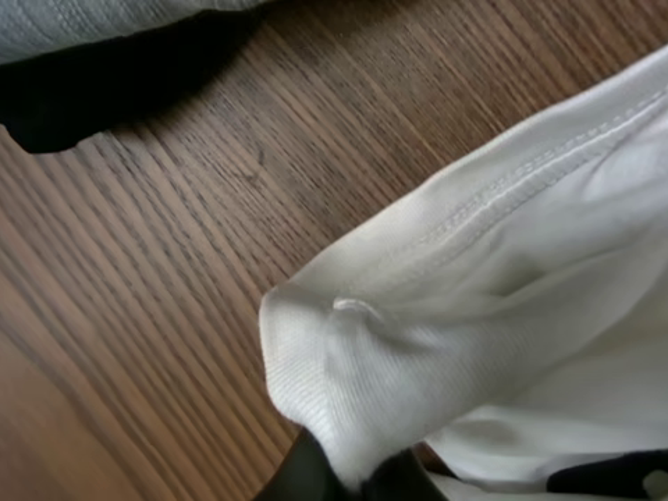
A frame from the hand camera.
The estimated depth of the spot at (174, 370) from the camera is 15.7 cm.
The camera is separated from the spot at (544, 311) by 10.4 cm.
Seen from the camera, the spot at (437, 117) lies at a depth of 10.6 cm.
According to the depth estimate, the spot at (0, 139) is 15.4 cm from the camera.
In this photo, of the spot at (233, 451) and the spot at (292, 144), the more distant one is the spot at (233, 451).
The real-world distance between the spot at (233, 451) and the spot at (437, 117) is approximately 12.9 cm.
